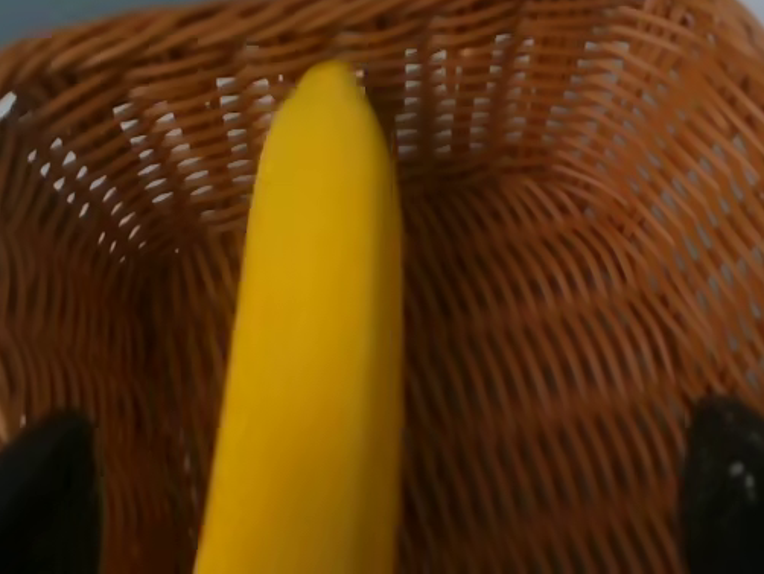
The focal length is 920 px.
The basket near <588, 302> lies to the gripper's right.
